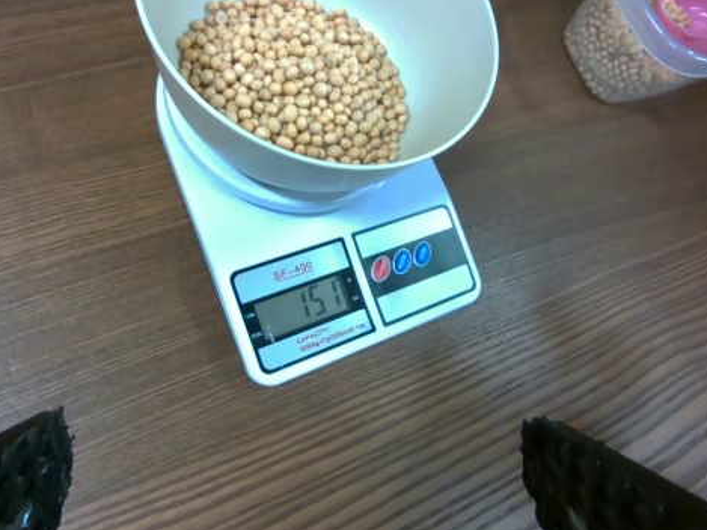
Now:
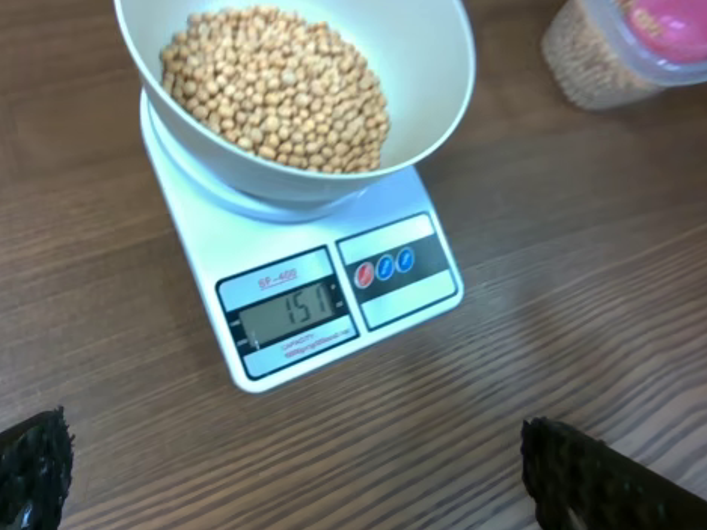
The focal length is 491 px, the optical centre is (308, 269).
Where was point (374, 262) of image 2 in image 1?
[391, 256]
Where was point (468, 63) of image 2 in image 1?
[492, 53]
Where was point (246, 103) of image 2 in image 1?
[264, 92]
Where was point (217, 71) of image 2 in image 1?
[235, 59]
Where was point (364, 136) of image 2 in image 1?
[383, 127]
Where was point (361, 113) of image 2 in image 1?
[380, 104]
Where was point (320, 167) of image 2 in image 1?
[338, 158]
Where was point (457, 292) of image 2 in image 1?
[475, 288]
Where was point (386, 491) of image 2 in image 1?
[400, 487]
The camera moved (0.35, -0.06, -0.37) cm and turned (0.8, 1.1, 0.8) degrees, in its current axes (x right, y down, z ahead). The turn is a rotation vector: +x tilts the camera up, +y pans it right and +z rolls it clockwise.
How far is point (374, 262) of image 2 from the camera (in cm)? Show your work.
In image 1: (391, 256)
Lens distortion: small
Without the rotation = (391, 256) rotated by (-0.8, -1.1, -0.8) degrees = (381, 262)
Disparity in x = 381 - 374 = 7 px, too small to triangulate
Depth by eye ≈ 28.6 cm
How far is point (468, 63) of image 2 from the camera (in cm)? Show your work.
In image 1: (492, 53)
Lens distortion: small
Without the rotation = (492, 53) rotated by (-0.8, -1.1, -0.8) degrees = (477, 60)
Disparity in x = 477 - 468 = 9 px, too small to triangulate
Depth by eye ≈ 23.8 cm
